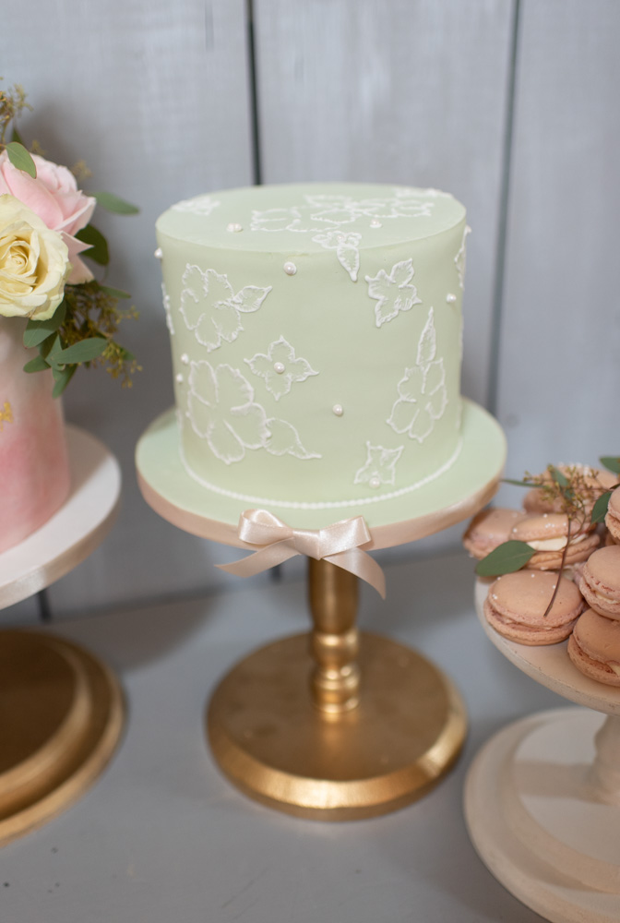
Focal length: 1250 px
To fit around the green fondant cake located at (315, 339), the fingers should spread 6.2 in.
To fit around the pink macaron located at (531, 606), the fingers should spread 1.9 in.
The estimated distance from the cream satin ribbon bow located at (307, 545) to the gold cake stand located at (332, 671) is 6.8 in.
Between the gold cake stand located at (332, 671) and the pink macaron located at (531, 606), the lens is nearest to the pink macaron.
